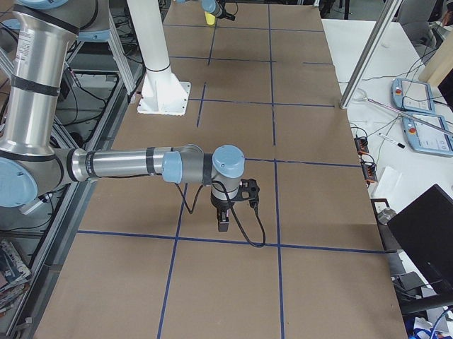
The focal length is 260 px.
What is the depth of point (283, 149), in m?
1.281
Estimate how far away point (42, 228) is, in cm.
179.9
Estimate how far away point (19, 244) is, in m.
1.743
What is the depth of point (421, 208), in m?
0.819
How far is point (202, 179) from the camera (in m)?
0.617
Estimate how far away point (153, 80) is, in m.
1.320
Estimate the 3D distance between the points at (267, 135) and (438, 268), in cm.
84.0
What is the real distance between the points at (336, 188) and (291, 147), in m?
0.282
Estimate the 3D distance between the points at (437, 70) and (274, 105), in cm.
108.4
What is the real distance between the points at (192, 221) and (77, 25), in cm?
75.3
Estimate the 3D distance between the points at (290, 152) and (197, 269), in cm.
68.6
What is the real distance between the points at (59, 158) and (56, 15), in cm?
34.7
